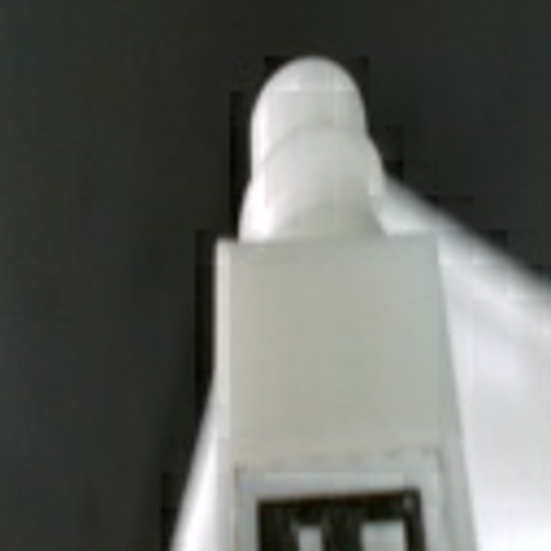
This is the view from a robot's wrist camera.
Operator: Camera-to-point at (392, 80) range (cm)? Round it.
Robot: 26 centimeters
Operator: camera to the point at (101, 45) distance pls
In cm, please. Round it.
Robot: 27 centimeters
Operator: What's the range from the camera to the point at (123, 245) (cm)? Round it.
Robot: 27 centimeters
